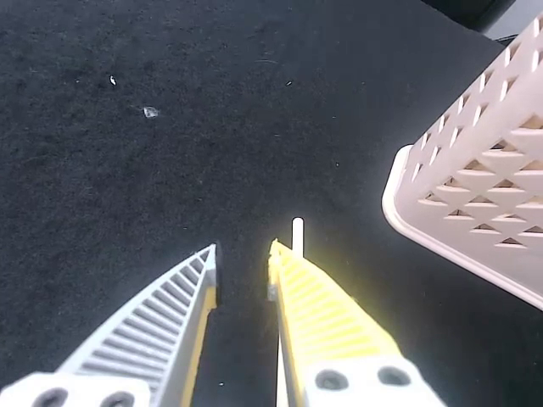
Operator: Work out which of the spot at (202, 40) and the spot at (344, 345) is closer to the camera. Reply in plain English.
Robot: Comparing how far the spot at (202, 40) and the spot at (344, 345) are from the camera, the nearer is the spot at (344, 345).
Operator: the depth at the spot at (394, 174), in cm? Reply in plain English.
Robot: The spot at (394, 174) has a depth from the camera of 24.4 cm.
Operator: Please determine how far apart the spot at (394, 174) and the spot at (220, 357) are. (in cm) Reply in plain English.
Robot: The segment joining the spot at (394, 174) and the spot at (220, 357) has a length of 15.2 cm.
